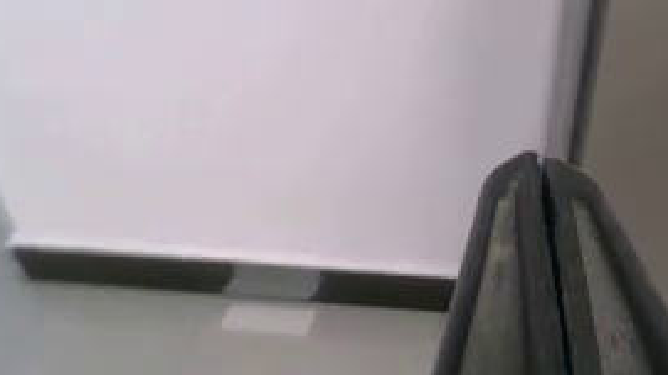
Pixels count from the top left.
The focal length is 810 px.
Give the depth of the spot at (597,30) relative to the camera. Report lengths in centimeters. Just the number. 39.9
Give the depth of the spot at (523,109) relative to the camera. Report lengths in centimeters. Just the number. 68.8
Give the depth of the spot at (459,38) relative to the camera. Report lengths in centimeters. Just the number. 65.2
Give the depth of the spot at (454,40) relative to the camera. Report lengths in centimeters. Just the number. 65.3
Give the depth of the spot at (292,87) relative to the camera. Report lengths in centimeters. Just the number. 71.2
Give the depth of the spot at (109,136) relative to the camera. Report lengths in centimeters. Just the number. 78.0
